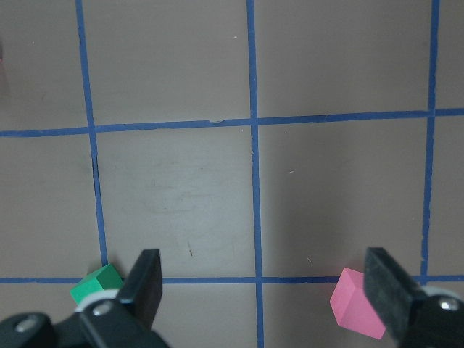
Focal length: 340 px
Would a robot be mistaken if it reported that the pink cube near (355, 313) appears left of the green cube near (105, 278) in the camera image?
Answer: yes
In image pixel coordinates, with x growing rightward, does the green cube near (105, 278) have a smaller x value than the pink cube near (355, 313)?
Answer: yes
